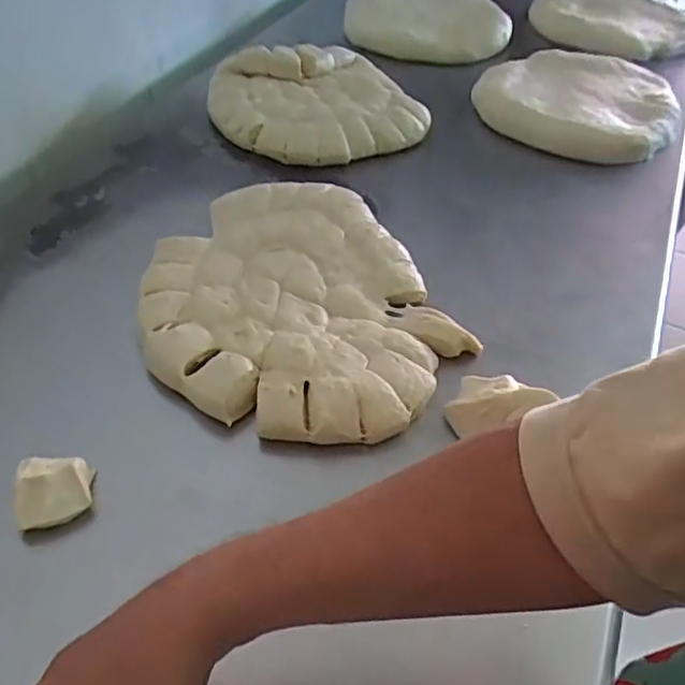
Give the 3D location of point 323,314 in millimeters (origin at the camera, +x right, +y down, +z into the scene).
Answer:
(-17, -26, 589)

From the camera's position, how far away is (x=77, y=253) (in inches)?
25.57

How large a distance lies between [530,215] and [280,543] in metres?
0.598

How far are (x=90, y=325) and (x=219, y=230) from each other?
167 millimetres

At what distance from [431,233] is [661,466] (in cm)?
56.2

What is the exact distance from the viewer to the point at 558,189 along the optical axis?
80.5 centimetres

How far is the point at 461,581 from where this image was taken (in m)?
0.279

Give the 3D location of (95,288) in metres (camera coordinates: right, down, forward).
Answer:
(-0.225, -0.049, 0.590)

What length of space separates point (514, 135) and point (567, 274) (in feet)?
0.925

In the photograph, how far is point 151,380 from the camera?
0.550m

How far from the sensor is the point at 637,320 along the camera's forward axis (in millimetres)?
671

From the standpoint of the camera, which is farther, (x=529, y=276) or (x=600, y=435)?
(x=529, y=276)

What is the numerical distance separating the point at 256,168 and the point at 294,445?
0.398 meters

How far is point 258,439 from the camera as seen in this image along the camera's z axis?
0.521 metres

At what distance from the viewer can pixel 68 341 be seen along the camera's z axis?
1.749 ft

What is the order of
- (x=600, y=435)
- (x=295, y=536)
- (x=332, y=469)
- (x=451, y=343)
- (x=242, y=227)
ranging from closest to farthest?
(x=600, y=435)
(x=295, y=536)
(x=332, y=469)
(x=451, y=343)
(x=242, y=227)

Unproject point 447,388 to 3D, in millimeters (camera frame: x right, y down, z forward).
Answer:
(88, 38, 548)

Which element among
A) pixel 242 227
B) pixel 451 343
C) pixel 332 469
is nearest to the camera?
pixel 332 469

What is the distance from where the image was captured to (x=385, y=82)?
0.872 meters

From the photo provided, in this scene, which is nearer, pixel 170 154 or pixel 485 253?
pixel 485 253

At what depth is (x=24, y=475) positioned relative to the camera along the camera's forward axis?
0.452 metres

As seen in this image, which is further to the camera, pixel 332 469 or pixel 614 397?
pixel 332 469

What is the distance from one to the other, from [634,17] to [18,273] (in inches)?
39.31
